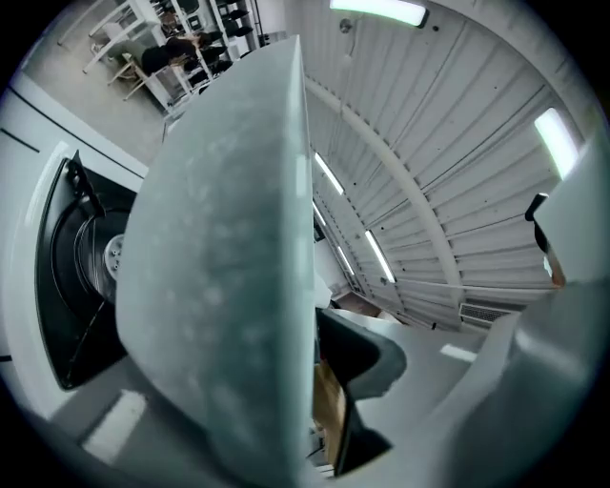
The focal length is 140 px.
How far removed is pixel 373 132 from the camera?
1.814 metres

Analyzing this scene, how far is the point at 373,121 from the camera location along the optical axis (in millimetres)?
1737

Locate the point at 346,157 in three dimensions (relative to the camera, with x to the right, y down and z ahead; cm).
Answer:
(97.8, -194.1, 294.0)

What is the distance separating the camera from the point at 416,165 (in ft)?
4.989

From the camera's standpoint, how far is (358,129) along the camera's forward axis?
75.02 inches

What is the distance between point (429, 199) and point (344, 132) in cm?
213.5

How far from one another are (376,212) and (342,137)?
179.6 centimetres

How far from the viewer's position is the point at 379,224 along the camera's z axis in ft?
9.873

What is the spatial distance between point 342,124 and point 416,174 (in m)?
1.852

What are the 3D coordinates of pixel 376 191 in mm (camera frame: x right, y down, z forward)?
(1458, -1023, 2592)

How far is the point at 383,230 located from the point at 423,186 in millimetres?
1488

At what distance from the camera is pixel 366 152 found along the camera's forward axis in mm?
2303

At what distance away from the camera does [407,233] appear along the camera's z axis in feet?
7.621

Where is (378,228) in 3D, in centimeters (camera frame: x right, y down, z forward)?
(174.5, -32.9, 310.5)

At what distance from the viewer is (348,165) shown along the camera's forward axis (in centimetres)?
303.8

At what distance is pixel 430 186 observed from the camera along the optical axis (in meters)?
1.460
